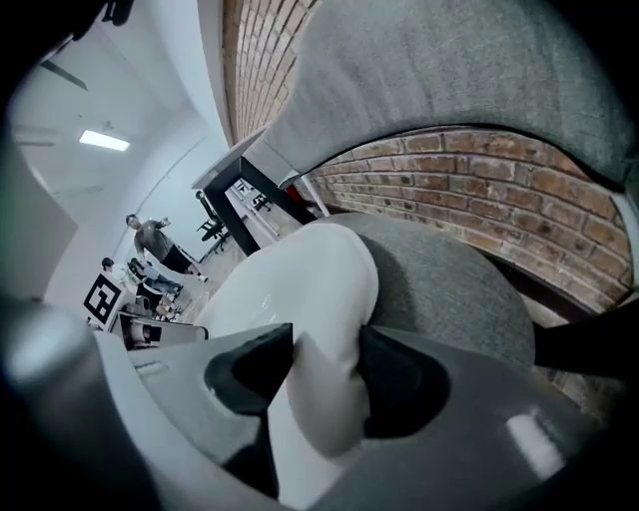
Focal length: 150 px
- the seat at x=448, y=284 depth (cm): 10.5
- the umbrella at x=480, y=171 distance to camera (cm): no umbrella in view
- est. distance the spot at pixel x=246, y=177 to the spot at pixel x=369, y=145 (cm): 43.4
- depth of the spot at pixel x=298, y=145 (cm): 25.5
